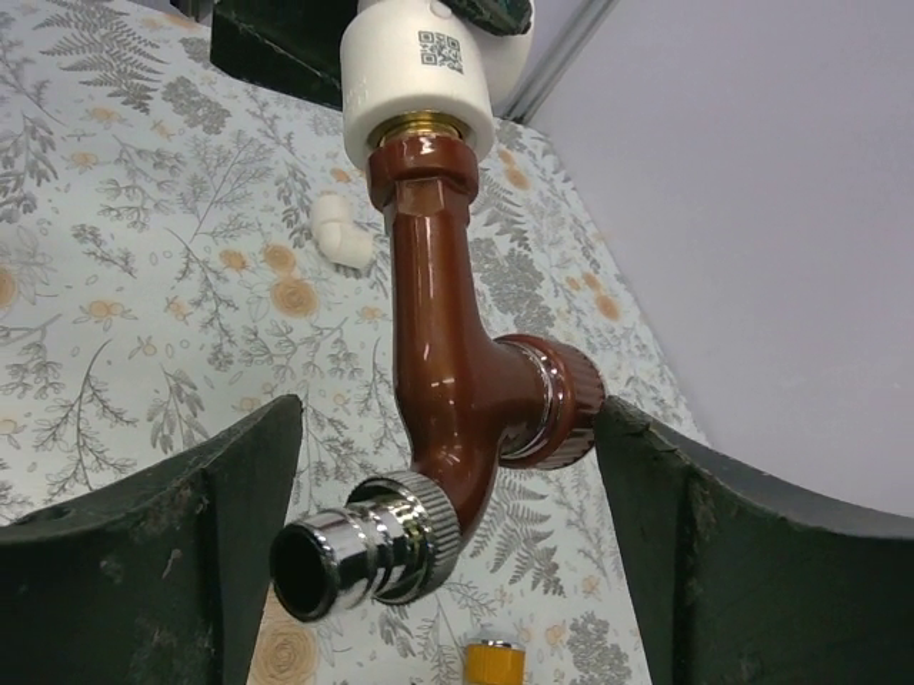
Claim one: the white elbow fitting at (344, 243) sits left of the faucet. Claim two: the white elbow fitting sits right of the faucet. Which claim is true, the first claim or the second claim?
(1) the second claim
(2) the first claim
(2) the first claim
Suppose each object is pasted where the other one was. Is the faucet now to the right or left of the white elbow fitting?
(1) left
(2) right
(1) left
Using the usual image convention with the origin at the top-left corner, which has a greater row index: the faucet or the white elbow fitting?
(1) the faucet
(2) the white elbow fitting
(1) the faucet
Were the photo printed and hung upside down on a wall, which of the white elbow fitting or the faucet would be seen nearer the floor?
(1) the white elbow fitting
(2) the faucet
(1) the white elbow fitting
